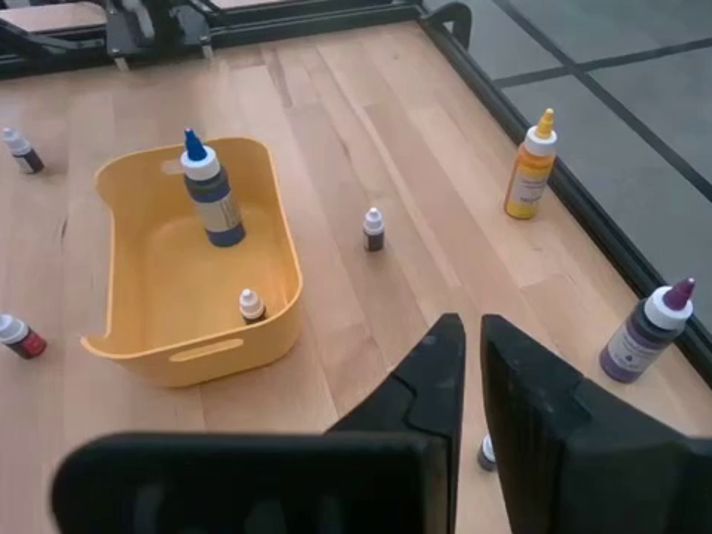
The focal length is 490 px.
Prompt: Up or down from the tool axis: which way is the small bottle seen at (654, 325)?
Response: down

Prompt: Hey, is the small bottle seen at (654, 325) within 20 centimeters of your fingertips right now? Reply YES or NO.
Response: NO.

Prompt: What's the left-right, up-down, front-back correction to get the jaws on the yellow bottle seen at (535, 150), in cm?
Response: 9.4 to the right / 0.0 up / 35.2 forward

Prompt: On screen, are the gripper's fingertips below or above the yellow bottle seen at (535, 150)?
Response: Below.

